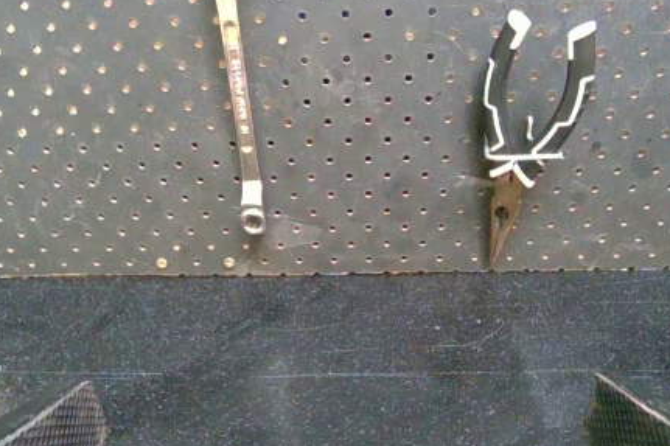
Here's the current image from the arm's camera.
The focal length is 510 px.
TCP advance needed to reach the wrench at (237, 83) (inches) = 9.3
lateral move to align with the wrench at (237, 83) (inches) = 2.8 left
